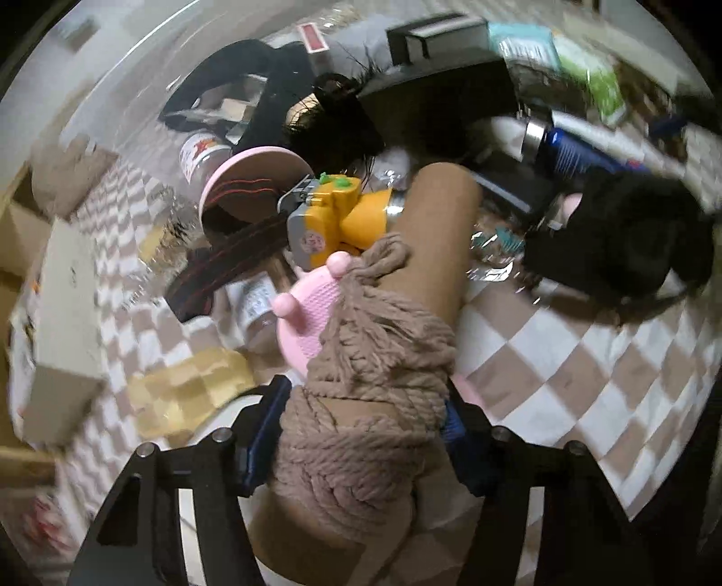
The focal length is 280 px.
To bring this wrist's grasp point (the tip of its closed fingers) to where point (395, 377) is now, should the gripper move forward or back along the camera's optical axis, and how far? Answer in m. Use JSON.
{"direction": "back", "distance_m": 0.042}

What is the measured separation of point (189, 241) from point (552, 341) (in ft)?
1.07

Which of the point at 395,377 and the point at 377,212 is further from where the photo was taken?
the point at 377,212

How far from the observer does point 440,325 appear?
9.5 cm

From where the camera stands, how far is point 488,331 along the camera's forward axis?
0.16m

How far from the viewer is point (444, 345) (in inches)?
3.72

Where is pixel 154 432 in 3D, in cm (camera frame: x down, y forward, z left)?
(12.5, 20.4, 20.7)

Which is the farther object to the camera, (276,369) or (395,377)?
(276,369)

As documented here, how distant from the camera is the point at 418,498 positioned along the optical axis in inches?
5.75

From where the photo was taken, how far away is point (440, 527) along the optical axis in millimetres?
136

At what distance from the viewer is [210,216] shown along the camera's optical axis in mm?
154

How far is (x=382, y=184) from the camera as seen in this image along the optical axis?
215 millimetres

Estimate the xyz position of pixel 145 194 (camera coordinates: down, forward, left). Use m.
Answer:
(-0.191, 0.331, 0.356)

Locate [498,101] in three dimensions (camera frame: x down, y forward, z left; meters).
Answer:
(-0.126, 0.116, -0.085)

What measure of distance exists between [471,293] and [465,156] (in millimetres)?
116

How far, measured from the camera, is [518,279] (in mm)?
165

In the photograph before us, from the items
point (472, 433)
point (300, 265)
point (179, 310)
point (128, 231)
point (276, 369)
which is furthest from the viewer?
point (128, 231)

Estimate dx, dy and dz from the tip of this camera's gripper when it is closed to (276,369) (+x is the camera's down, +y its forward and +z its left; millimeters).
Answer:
(9, 62, 59)

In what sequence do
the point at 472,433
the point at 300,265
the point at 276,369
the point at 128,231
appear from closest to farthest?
the point at 472,433 < the point at 300,265 < the point at 276,369 < the point at 128,231

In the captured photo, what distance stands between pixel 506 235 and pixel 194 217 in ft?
0.93

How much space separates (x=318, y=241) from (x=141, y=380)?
25.0 cm

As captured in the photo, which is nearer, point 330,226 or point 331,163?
point 330,226

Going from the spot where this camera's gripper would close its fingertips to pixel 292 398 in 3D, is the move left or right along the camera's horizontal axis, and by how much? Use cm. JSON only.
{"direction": "left", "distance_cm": 2.3}

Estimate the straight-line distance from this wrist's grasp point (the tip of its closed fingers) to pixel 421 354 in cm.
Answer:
4.9

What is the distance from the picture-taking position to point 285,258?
0.556ft

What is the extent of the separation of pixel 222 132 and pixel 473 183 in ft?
0.82

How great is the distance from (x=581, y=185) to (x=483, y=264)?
0.11 m
